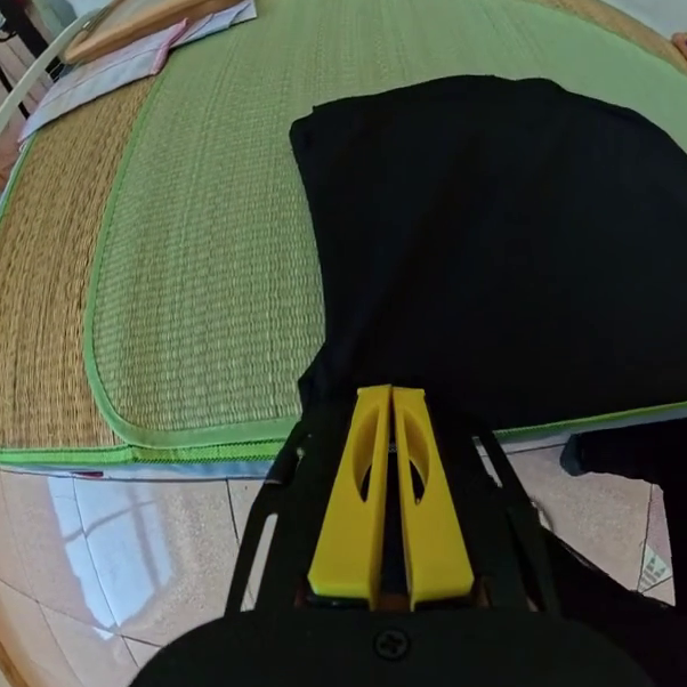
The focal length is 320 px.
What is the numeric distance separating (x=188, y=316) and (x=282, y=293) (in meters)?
0.113

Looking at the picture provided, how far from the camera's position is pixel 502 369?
29.6cm

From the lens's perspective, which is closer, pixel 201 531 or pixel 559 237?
pixel 559 237

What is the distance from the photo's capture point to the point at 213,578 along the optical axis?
41.00 inches

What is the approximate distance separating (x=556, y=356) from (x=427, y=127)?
32.4cm

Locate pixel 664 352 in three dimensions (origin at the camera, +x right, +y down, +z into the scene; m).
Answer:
(0.412, -0.010, 0.284)

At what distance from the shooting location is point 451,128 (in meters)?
0.360

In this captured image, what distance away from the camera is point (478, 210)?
33.4 centimetres

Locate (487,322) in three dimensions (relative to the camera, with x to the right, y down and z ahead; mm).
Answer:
(146, -25, 307)

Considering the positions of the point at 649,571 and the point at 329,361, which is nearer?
the point at 329,361

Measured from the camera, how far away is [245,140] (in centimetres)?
40.9

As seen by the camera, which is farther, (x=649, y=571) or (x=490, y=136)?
(x=649, y=571)

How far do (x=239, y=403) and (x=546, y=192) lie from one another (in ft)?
1.442

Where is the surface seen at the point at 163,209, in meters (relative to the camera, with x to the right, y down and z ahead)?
(-0.246, -0.188, 0.392)

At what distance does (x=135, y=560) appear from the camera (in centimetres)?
106.9

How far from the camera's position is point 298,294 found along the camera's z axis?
34.6 cm

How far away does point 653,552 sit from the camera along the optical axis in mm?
847

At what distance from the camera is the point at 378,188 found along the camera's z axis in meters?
0.333

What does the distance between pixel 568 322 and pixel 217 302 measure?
0.392 meters

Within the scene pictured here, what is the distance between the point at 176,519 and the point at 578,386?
1.417 m

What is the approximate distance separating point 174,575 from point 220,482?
528 millimetres
